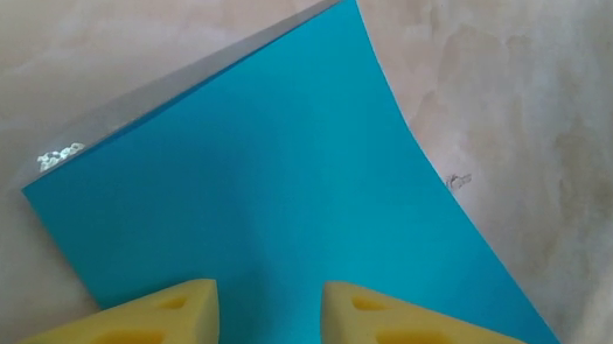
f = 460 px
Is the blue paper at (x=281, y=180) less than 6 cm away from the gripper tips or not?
yes
